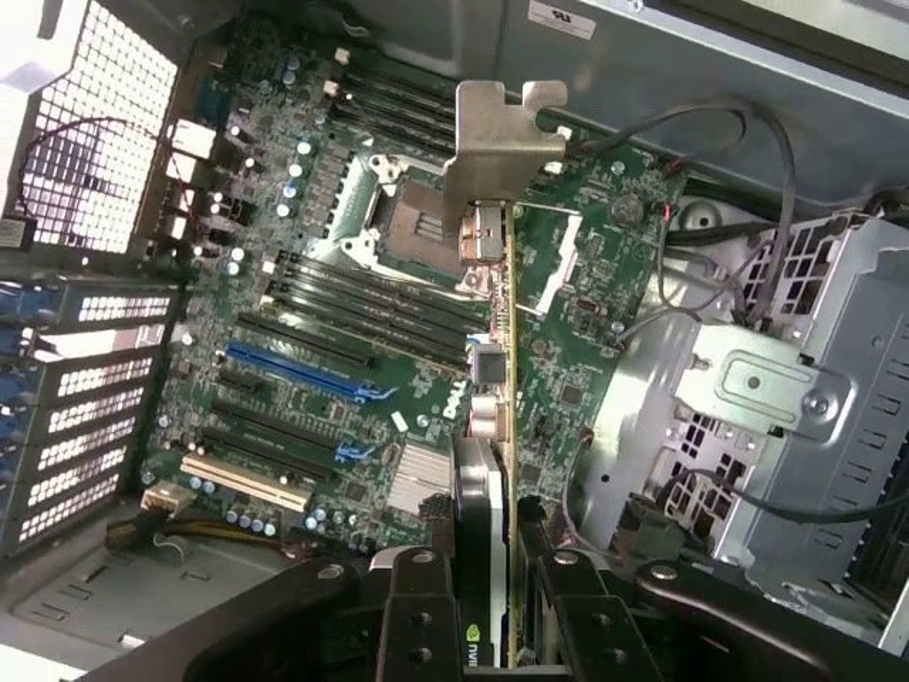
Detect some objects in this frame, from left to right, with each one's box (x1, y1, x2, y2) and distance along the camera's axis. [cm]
1. green motherboard: [141, 16, 685, 553]; 36.3 cm
2. black cable: [571, 97, 749, 166]; 25.5 cm
3. black cable: [655, 469, 909, 524]; 27.1 cm
4. black cable: [663, 246, 722, 278]; 37.3 cm
5. black cable: [666, 222, 777, 247]; 36.9 cm
6. black cable: [685, 176, 780, 223]; 37.0 cm
7. black cable: [747, 102, 797, 324]; 28.2 cm
8. black cable: [862, 188, 909, 216]; 29.5 cm
9. black cable: [881, 209, 909, 229]; 28.2 cm

